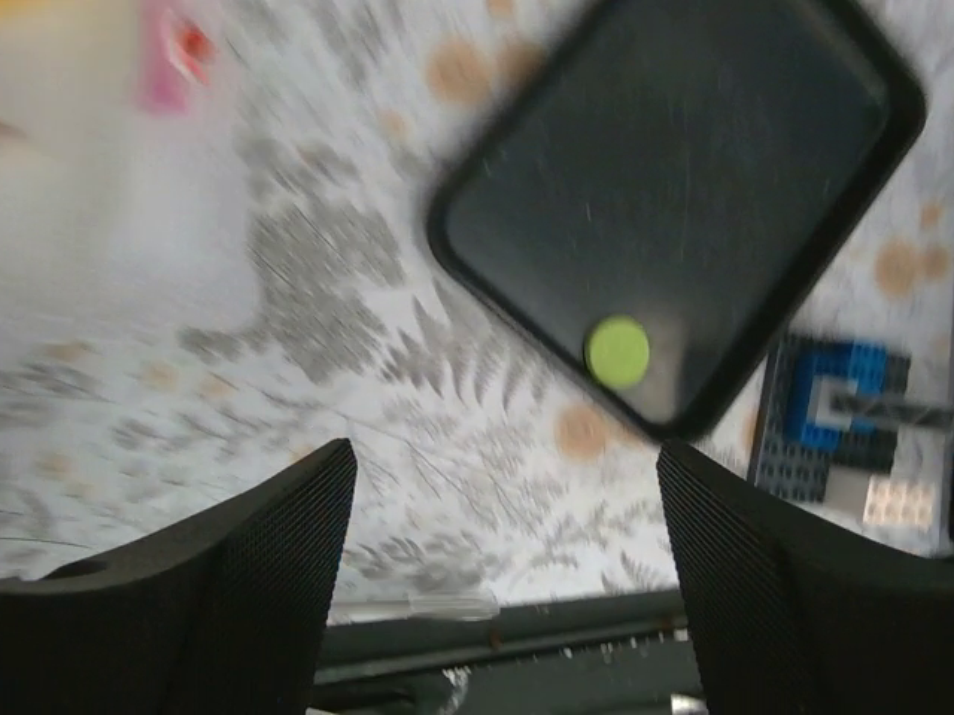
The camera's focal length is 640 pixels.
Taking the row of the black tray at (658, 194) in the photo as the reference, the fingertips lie below it.
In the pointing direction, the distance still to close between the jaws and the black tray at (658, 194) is 284 mm.
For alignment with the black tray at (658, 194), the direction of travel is right.
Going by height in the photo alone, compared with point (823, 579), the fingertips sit higher.
